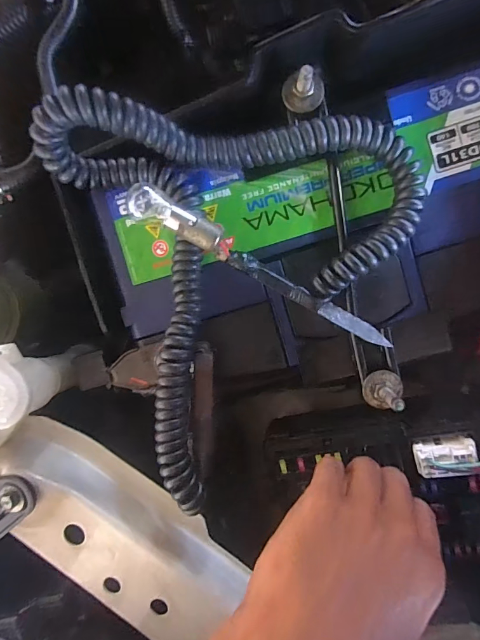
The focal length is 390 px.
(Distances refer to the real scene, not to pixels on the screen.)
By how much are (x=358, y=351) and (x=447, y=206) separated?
0.11 m

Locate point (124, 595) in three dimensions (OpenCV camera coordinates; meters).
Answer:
(-0.077, 0.183, 0.261)

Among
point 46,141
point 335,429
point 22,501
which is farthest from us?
point 335,429

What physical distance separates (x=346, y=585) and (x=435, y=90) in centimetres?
28.6

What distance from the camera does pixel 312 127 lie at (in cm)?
23.3

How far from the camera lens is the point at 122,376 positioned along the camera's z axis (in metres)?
0.27

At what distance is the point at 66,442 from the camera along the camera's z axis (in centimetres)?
28.7

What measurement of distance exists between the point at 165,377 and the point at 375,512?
5.39 inches

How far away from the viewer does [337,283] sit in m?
0.24

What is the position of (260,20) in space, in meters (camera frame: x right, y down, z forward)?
(0.016, -0.231, 0.302)

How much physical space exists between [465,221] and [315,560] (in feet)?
0.74

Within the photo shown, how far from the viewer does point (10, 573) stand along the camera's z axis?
1.292 ft

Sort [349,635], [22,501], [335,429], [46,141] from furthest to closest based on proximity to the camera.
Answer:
[335,429]
[22,501]
[46,141]
[349,635]

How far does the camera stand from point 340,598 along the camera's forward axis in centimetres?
17.0

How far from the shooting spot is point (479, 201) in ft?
0.85

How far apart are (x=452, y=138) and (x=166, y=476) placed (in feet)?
0.92

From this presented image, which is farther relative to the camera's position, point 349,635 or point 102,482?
point 102,482

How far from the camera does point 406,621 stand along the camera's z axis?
0.576 feet

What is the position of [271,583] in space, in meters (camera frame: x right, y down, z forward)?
(0.014, 0.117, 0.175)

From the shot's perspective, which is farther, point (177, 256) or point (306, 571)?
point (177, 256)

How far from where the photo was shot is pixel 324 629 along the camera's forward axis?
16.3 centimetres

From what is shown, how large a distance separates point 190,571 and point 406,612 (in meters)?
0.14

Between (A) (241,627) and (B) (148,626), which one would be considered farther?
(B) (148,626)
